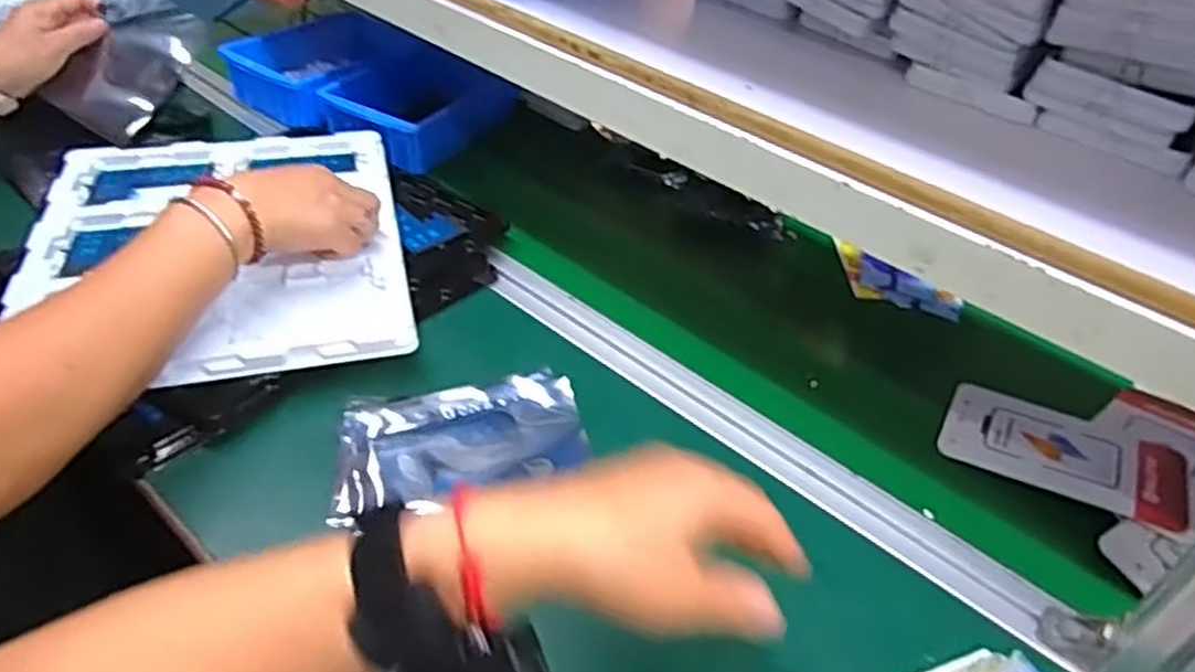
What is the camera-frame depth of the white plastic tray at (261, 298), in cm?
65.5
